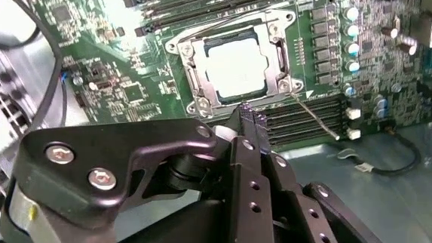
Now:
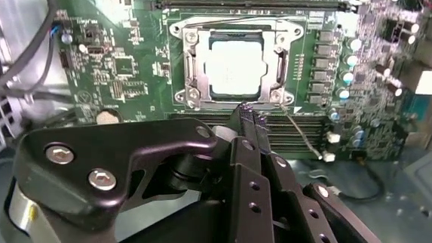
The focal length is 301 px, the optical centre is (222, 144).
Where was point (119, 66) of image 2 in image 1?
[129, 93]
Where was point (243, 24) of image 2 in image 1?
[233, 24]
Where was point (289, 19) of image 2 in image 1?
[278, 7]
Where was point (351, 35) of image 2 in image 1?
[346, 5]
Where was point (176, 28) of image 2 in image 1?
[171, 45]
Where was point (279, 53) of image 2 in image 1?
[276, 43]
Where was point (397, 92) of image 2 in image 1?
[411, 50]
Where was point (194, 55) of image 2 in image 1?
[194, 66]
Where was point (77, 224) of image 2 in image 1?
on the gripper
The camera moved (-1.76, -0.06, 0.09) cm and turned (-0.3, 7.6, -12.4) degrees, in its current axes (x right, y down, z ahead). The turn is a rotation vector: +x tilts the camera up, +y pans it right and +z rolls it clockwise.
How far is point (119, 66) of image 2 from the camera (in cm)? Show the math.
Match in image 1: (129, 93)
Lens distortion: small
With the camera's turn undone = (129, 93) rotated by (0.3, -7.6, 12.4) degrees = (98, 65)
Disparity in x = 98 - 119 = -21 px
Pixels from centre = 98 - 222 = -124 px
Depth = (focal length · move right - pixels from centre · move ahead) / disparity = (301 · (-1.76) - (-124) · 0.09) / (-21) = (-529.76 - (-11.16)) / (-21) = -518.6 / (-21) = 24.7 cm
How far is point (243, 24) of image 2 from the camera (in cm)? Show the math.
Match in image 1: (233, 24)
Lens distortion: small
With the camera's turn undone = (233, 24) rotated by (0.3, -7.6, 12.4) degrees = (219, 23)
Disparity in x = 219 - 243 = -24 px
Pixels from centre = 219 - 222 = -3 px
Depth = (focal length · move right - pixels from centre · move ahead) / disparity = (301 · (-1.76) - (-3) · 0.09) / (-24) = (-529.76 - (-0.27)) / (-24) = -529.49 / (-24) = 22.1 cm
